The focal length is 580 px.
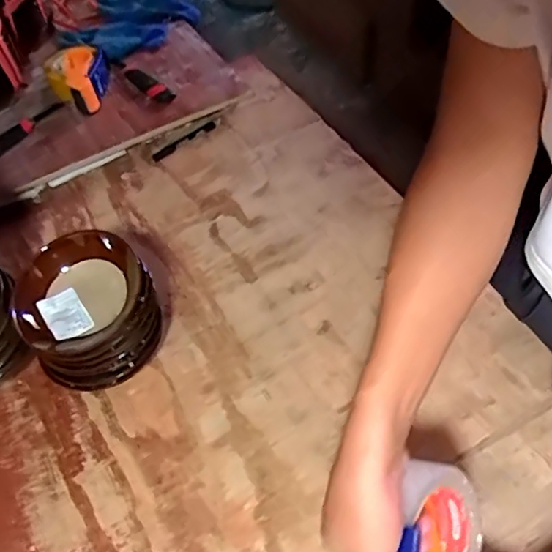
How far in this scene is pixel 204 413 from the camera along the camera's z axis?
2.478 feet

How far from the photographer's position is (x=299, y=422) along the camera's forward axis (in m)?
0.746

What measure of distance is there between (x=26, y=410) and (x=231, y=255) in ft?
1.190

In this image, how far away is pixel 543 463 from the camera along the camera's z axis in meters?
0.700

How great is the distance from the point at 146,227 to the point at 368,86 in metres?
1.507

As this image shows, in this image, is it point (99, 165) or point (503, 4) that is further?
point (99, 165)

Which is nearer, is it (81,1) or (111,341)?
(111,341)

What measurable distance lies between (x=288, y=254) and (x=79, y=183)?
1.329 ft

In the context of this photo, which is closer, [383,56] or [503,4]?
[503,4]

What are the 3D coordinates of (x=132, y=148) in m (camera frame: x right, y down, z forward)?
(-0.262, -0.234, 1.047)

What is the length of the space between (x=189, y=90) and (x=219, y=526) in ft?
2.559

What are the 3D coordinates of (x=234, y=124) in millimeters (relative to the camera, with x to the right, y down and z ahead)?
(-81, -294, 1112)

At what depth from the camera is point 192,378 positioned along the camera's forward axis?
2.573ft

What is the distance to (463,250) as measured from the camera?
0.450 metres

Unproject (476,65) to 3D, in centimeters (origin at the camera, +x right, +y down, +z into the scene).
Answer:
(14.0, -14.7, 39.9)

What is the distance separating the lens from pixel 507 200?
44.0 centimetres

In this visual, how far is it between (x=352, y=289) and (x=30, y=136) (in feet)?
2.137

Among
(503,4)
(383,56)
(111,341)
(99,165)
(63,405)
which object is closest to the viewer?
(503,4)

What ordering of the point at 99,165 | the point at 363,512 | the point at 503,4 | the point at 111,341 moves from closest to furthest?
the point at 503,4 → the point at 363,512 → the point at 111,341 → the point at 99,165

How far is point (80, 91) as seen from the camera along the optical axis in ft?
3.429

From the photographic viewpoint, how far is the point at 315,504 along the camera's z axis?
26.92 inches

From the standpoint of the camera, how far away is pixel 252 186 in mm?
990

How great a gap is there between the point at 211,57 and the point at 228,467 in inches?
31.93
